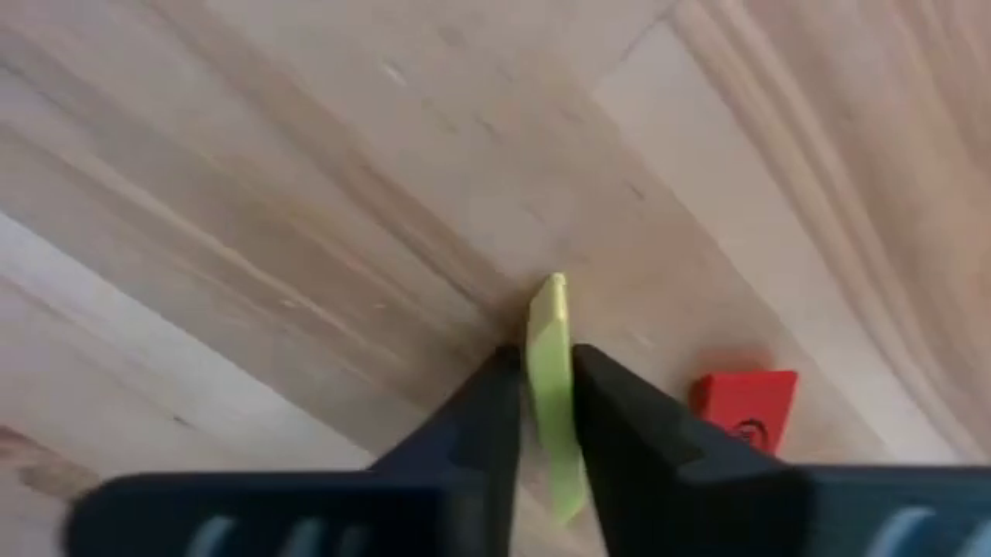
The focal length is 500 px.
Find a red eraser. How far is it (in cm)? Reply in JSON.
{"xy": [744, 410], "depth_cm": 11.3}
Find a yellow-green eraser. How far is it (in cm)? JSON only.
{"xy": [552, 386], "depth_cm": 9.5}
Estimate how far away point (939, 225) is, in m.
0.11
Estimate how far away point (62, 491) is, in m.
0.11
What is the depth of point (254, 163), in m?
0.09
